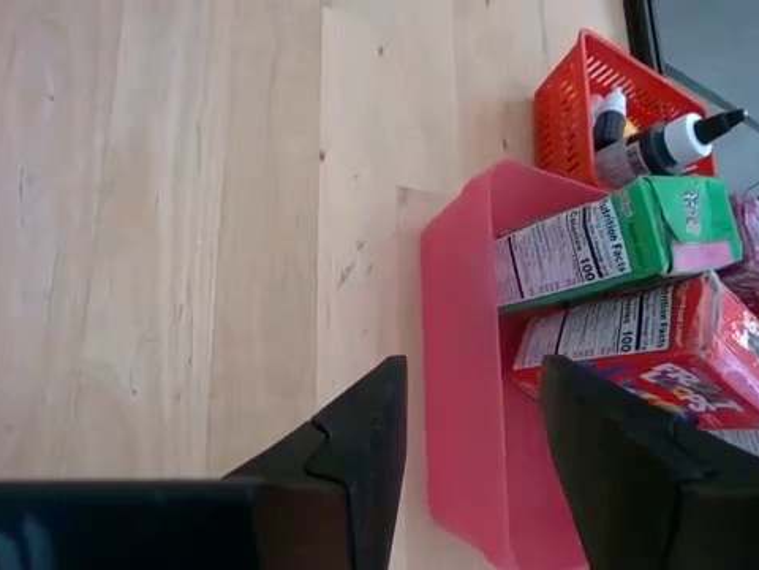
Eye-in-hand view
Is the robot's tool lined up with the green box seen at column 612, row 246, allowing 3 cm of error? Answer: No.
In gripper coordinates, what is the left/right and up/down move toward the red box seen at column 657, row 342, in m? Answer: It's 0.090 m right and 0.045 m down.
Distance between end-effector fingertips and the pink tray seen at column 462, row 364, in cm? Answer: I'd put it at 13.0 cm.
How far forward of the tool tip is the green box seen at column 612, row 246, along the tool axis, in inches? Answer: 4.5 in ahead.
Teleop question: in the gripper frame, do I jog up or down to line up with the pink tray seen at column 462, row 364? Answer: Move the gripper down.
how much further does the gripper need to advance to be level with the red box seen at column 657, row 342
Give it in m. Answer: Around 0.104 m to go.
